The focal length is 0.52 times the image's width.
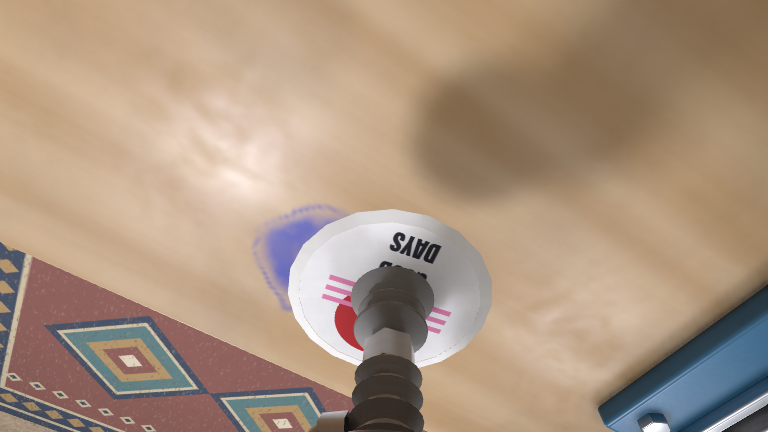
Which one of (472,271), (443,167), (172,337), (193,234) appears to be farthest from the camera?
(172,337)

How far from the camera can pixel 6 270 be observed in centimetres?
129.1

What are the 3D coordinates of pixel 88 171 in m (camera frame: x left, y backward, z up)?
(0.138, -0.192, 0.021)

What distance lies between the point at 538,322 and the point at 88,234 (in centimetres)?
23.8

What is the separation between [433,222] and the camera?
4.30 inches

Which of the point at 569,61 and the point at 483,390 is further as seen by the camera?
the point at 483,390

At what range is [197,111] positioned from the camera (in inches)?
6.91

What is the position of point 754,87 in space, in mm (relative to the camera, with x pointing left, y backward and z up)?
(-143, -159, 50)

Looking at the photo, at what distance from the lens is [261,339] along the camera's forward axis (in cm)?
23.8

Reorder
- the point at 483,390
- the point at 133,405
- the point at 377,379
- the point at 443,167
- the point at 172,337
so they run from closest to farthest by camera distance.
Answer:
the point at 377,379 < the point at 443,167 < the point at 483,390 < the point at 172,337 < the point at 133,405

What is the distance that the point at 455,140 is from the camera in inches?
6.91

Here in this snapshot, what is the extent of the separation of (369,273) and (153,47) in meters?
0.130

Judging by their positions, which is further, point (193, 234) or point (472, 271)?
point (193, 234)

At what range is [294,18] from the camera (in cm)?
15.6

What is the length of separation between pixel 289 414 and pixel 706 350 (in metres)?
1.597

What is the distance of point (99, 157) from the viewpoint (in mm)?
188

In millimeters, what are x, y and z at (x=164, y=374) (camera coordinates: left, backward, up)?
(793, -1485, -573)

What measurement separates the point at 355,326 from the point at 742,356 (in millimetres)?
215

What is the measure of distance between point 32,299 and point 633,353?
5.628 ft

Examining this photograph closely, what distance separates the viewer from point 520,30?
0.154m

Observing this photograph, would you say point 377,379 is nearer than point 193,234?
Yes

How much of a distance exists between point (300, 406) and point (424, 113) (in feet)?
5.206

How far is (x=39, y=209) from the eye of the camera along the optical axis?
0.668 feet
